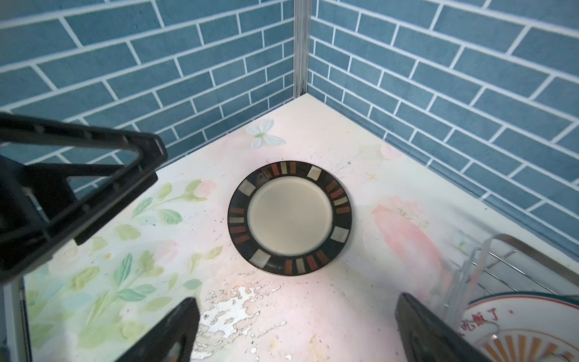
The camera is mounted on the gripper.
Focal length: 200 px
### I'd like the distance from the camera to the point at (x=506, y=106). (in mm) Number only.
346

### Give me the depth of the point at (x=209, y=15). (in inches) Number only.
15.9

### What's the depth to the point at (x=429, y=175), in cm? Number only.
46.1

